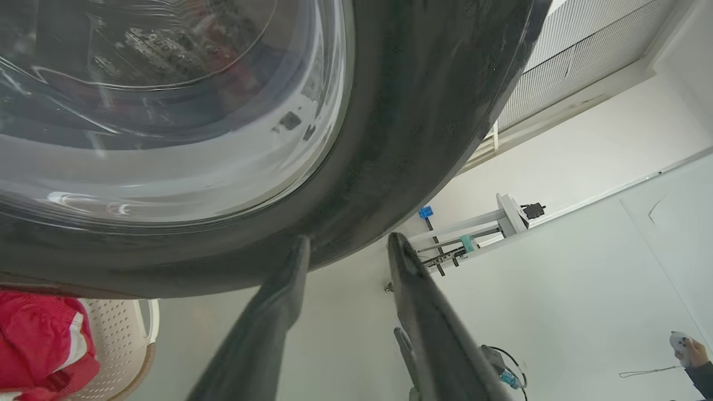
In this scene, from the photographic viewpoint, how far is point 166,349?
1.665 ft

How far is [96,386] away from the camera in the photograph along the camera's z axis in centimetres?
31.0

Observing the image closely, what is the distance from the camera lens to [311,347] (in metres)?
0.82

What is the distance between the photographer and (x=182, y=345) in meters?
0.54
